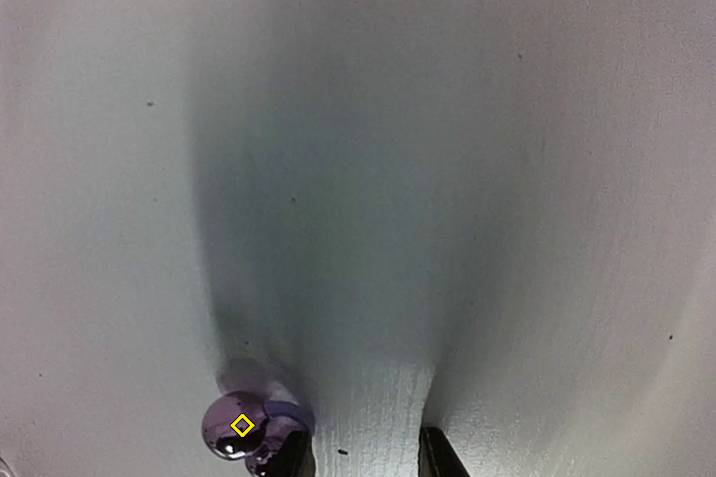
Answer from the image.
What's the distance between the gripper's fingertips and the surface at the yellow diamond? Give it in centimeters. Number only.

3.1

